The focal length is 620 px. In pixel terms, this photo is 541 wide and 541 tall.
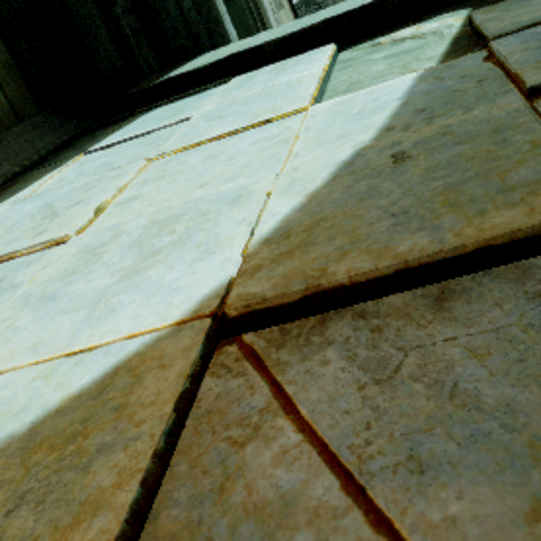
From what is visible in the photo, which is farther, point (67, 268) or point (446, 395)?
point (67, 268)

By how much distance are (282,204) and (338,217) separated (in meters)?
0.27

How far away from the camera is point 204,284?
1.52 m

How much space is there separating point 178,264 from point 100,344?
12.0 inches

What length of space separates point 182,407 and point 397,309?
0.41m

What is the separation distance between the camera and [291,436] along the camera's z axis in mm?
1005

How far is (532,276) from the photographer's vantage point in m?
1.07

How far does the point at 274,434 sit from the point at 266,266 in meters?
0.46

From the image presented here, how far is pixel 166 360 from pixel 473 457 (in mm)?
645

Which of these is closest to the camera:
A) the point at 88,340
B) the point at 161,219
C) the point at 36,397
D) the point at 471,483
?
the point at 471,483

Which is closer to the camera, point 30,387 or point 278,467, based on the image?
point 278,467

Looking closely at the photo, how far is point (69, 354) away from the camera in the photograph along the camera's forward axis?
1483mm

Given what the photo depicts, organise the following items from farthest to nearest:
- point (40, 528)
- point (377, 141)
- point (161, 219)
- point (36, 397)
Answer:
1. point (161, 219)
2. point (377, 141)
3. point (36, 397)
4. point (40, 528)

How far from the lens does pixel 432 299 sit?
114 cm

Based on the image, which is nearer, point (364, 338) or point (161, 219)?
point (364, 338)

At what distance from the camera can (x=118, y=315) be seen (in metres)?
1.56

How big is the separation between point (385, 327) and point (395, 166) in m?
0.62

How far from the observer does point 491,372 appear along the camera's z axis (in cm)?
93

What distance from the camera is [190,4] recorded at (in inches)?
201

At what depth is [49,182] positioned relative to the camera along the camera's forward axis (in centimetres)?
354

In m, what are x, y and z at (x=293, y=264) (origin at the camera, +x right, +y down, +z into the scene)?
(0.05, -0.02, 1.37)

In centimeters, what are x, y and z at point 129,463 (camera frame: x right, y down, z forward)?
(-21, 28, 107)

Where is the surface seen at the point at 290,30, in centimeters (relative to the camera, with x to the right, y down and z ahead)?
(14, -177, 436)
